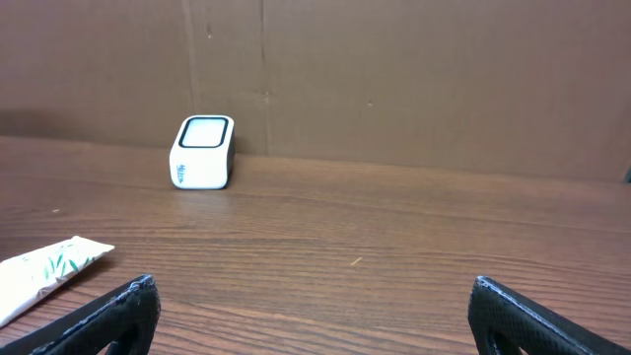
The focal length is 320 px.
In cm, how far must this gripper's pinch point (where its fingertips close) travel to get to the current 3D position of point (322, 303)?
24.3

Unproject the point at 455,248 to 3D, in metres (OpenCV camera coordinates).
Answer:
(0.181, 0.092, 0.403)

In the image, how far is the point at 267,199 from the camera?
1.642ft

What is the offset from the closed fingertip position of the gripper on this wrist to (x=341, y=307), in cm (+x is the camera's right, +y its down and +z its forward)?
(2.9, 9.5, 22.2)

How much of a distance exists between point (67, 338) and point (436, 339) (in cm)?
29.8

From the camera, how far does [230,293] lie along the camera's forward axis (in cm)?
32.9

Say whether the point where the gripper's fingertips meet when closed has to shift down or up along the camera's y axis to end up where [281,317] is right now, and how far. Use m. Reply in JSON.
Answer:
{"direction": "down", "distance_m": 0.099}

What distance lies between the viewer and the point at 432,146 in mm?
608

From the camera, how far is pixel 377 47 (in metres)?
0.547

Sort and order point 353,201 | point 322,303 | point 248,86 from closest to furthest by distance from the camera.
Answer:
point 322,303
point 353,201
point 248,86

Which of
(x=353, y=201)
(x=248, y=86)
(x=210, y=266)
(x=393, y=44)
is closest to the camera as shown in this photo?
(x=210, y=266)

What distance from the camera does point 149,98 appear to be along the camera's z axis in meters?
0.650

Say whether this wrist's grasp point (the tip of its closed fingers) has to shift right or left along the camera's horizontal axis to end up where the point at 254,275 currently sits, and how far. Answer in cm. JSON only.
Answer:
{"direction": "left", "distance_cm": 6.3}

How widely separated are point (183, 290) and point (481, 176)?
53.8 cm

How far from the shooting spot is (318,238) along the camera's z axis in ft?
1.361

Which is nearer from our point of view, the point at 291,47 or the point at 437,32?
the point at 437,32

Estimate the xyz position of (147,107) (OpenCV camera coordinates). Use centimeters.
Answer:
(-34.3, -14.2, 66.1)

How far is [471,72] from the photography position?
0.542 meters

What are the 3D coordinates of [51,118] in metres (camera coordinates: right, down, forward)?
(-0.582, -0.128, 0.707)

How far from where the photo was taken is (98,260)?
14.38 inches

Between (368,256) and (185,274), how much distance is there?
0.209m

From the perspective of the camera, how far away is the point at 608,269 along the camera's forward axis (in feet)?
1.229

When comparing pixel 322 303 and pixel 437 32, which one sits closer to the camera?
pixel 322 303

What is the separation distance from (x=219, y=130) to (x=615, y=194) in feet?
2.247

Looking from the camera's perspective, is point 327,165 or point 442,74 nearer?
point 442,74

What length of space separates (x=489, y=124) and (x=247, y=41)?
1.511 feet

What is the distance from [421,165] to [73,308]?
56.7cm
